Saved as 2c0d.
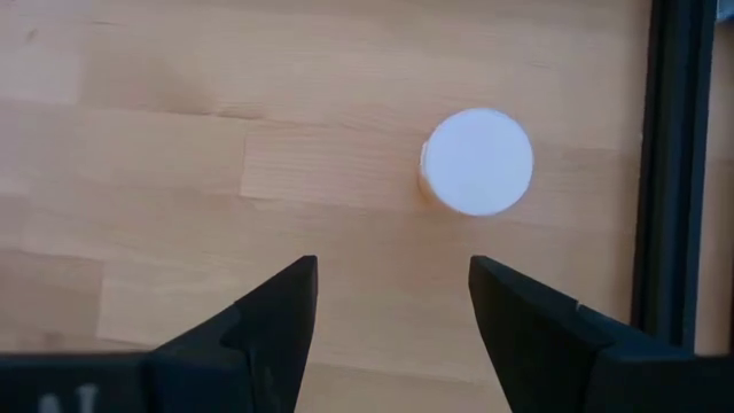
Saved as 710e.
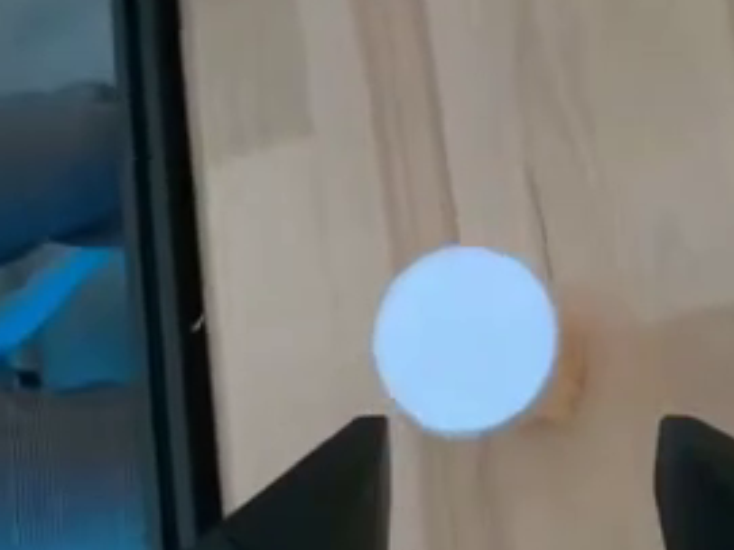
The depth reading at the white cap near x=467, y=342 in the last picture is 0.211 m.
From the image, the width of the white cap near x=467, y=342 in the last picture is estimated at 0.047 m.
